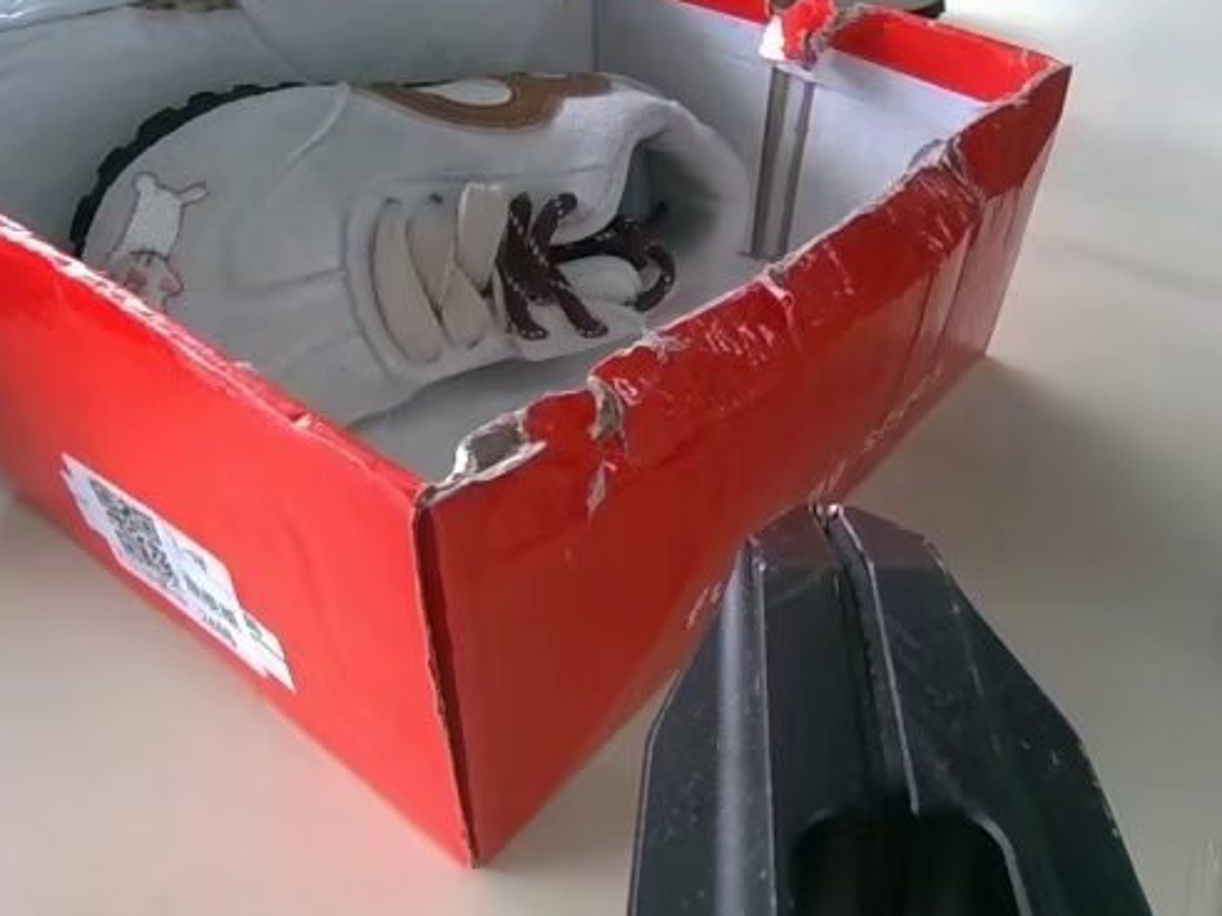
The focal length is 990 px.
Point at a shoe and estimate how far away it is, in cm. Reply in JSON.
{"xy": [372, 242], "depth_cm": 20.0}
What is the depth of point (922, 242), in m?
0.186
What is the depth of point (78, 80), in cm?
18.3
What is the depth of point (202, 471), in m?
0.131
